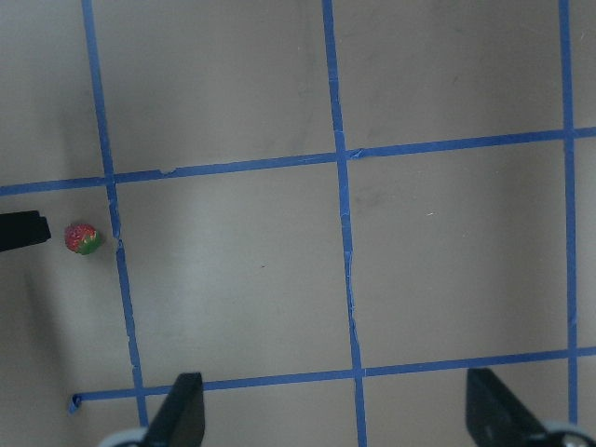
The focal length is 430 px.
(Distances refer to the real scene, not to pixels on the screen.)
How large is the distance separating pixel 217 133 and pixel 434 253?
0.857 feet

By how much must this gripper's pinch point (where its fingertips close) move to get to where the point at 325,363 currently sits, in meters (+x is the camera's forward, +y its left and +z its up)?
(0.323, -0.017, -0.098)

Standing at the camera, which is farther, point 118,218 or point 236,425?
point 236,425

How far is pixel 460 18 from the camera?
1.404 ft

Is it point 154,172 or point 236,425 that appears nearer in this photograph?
point 154,172

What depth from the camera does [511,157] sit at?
44.9 cm

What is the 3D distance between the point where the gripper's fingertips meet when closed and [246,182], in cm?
31.7

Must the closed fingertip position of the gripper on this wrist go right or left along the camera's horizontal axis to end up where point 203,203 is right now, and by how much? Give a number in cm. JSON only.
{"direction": "left", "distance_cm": 11.3}

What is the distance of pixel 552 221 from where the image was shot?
45.8 cm

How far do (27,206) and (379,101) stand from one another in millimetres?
385

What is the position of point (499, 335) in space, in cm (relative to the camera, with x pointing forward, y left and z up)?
(47.8, -22.1, -12.3)

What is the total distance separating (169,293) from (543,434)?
41.5 centimetres

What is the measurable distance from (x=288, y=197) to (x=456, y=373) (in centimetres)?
27.3

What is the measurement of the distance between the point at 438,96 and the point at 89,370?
480mm

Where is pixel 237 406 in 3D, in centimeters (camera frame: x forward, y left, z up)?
(49.1, 7.1, -20.7)

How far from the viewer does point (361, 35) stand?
43.1cm

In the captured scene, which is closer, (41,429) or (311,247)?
(311,247)

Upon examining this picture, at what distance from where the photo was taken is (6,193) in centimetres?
45.5

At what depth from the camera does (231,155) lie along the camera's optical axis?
44.9 centimetres

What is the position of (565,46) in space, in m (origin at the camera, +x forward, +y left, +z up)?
(0.432, -0.268, 0.179)

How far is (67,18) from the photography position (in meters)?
0.428

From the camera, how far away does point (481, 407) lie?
134 mm

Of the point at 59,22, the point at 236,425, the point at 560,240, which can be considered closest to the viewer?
the point at 59,22

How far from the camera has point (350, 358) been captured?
1.582 feet

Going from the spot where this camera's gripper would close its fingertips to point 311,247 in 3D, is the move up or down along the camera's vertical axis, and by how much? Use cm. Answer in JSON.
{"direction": "up", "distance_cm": 3.3}

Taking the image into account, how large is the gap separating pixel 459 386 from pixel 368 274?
16.9 cm

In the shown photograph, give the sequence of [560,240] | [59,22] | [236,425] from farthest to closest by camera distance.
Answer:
[236,425] → [560,240] → [59,22]
